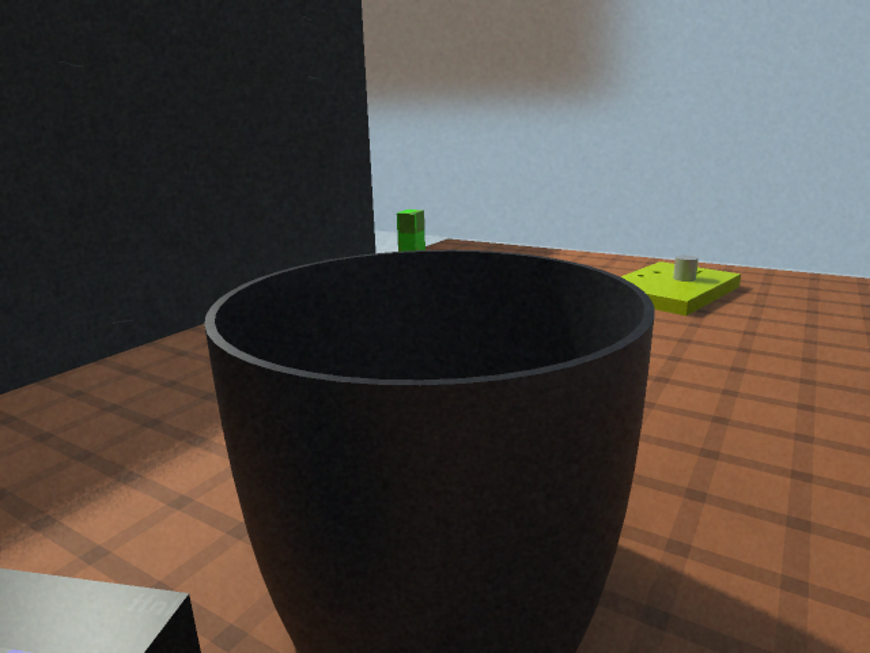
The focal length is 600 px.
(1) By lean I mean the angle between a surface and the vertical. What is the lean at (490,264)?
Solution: 0 degrees
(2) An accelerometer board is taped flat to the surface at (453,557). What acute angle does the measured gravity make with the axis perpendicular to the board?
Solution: 88 degrees
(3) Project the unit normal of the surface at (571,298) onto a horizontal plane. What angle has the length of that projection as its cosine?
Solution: 0 degrees
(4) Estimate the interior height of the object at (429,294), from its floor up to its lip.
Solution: 137 mm
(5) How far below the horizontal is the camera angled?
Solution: 19 degrees
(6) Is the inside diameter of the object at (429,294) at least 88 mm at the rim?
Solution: yes
